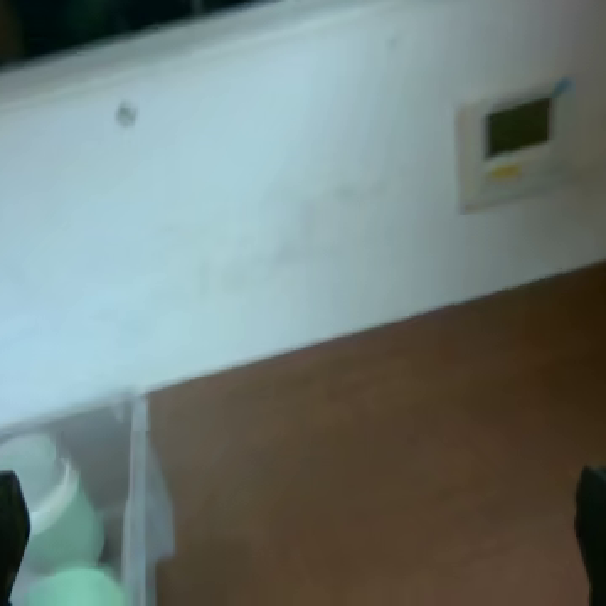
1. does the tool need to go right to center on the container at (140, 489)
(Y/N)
N
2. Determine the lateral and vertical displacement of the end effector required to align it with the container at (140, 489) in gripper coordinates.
left: 109 mm and down: 218 mm
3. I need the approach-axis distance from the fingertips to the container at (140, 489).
231 mm
